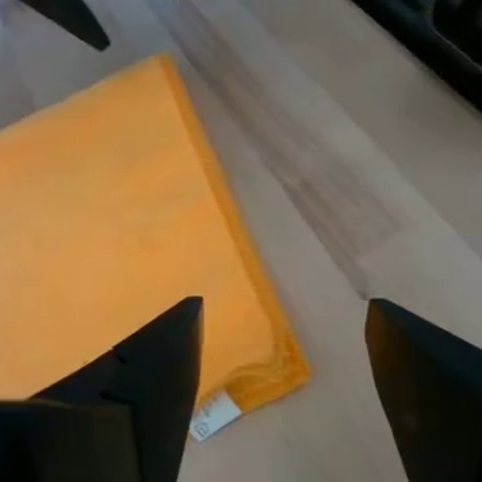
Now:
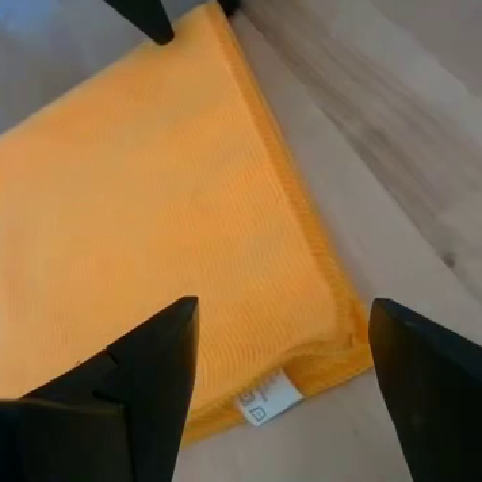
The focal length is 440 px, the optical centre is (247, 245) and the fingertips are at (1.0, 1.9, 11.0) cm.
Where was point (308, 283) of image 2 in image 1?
[249, 314]
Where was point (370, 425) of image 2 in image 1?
[307, 437]
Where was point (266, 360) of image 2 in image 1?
[212, 380]
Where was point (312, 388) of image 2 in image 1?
[249, 405]
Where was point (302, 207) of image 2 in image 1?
[245, 248]
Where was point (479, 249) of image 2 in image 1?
[388, 290]
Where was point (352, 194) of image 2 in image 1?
[286, 236]
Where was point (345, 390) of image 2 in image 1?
[278, 407]
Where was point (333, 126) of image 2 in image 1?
[270, 175]
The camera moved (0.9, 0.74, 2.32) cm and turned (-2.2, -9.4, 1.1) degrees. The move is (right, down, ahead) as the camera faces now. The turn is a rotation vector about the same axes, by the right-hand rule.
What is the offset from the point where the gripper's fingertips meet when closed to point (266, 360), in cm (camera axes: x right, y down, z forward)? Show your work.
In image 1: (212, 380)
Lens distortion: small
With the camera's turn undone = (212, 380) rotated by (2.2, 9.4, -1.1) degrees = (287, 362)
Shift in x = 287 - 266 = 21 px
Pixels from centre = 287 - 247 = 40 px
Depth = (focal length * move right - pixels from centre * move ahead) / shift = (440 * 0.9 - 40 * 2.32) / 21 = (396 - 92.8) / 21 = 303.2 / 21 = 14.4 cm
Right of the camera = (x - centre x) * depth / focal length = (266 - 247) * 14.4 / 440 = 0.6 cm
Down from the camera = (y - centre y) * depth / focal length = (360 - 245) * 14.4 / 440 = 3.8 cm
Offset = (right, down, depth) - fingertips = (0.6, 3.8, 14.4) - (1.0, 1.9, 11.0) = (-0.4, 1.9, 3.4) cm
Would closing now pinch that exact spot? no
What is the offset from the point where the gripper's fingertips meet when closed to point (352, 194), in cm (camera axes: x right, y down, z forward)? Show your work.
In image 1: (286, 236)
Lens distortion: small
With the camera's turn undone = (286, 236) rotated by (2.2, 9.4, -1.1) degrees = (360, 217)
Shift in y = 217 - 194 = 23 px
Pixels from centre = 217 - 245 = -28 px
Depth = (focal length * move down - pixels from centre * move ahead) / shift = (440 * 0.74 - (-28) * 2.32) / 23 = (325.6 - (-64.96)) / 23 = 390.56 / 23 = 17.0 cm
Right of the camera = (x - centre x) * depth / focal length = (352 - 247) * 17.0 / 440 = 4.1 cm
Down from the camera = (y - centre y) * depth / focal length = (194 - 245) * 17.0 / 440 = -2.0 cm
Offset = (right, down, depth) - fingertips = (4.1, -2.0, 17.0) - (1.0, 1.9, 11.0) = (3.1, -3.9, 6.0) cm
Would closing now pinch that exact spot? no
